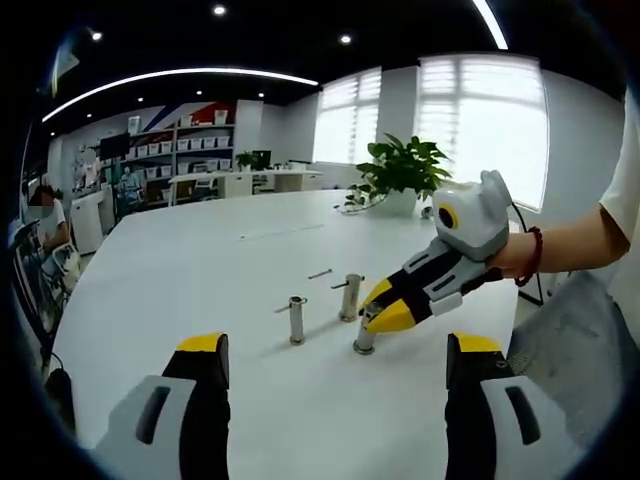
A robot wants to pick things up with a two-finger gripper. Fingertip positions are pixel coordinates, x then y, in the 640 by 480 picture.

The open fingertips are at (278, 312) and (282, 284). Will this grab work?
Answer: No

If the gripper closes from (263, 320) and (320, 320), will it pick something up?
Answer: Yes

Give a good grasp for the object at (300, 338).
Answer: [[273, 331], [314, 313]]

